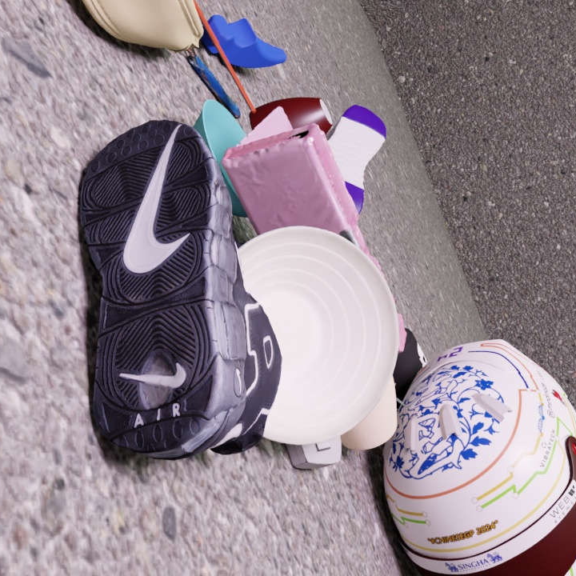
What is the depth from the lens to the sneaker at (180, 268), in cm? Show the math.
Edges: (165, 120), (189, 457)
Actual size across the view ≈ 23.3 cm
Apparent size = √((189 − 165)² + (457 − 120)²) = 338 px
Focal length ≈ 730 px
Depth = focal length × actual size ÷ apparent size = 730 × 23.3 ÷ 338 = 50.3 cm
